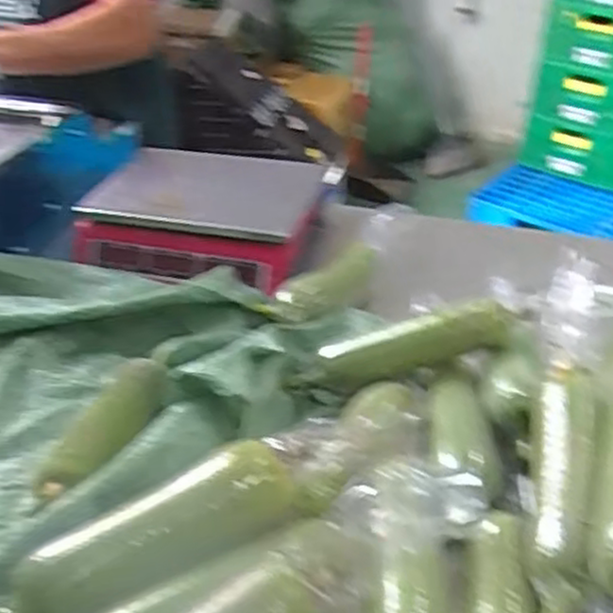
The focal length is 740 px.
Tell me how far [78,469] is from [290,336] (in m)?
0.30

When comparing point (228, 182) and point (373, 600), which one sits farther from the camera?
point (228, 182)

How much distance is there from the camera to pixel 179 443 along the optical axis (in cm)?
68.7

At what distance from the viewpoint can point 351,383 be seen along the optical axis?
2.623ft

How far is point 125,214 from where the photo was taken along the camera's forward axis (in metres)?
0.96

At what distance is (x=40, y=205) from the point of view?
1076mm

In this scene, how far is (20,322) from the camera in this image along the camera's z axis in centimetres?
88.3

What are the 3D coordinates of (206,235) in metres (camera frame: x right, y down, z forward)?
(-0.128, -0.091, 0.946)

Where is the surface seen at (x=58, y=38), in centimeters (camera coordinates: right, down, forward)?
(-37.9, -41.0, 112.8)

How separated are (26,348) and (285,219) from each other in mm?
342

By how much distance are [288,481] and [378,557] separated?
0.11m

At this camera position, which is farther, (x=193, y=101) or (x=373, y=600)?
(x=193, y=101)

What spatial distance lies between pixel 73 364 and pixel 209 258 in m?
0.21

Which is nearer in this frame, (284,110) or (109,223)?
(109,223)

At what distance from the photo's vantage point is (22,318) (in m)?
0.88

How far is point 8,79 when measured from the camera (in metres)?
1.14

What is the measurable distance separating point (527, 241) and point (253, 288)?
1.441 ft

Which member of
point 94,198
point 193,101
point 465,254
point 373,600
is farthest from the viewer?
point 193,101

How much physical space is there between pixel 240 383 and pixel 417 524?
220 millimetres

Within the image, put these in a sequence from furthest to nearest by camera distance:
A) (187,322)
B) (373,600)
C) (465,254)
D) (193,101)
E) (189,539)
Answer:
(193,101), (465,254), (187,322), (189,539), (373,600)

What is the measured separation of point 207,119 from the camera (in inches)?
98.56

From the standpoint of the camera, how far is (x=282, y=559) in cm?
52.2

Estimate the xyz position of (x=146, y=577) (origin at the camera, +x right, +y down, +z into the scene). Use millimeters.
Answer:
(-125, 212, 584)
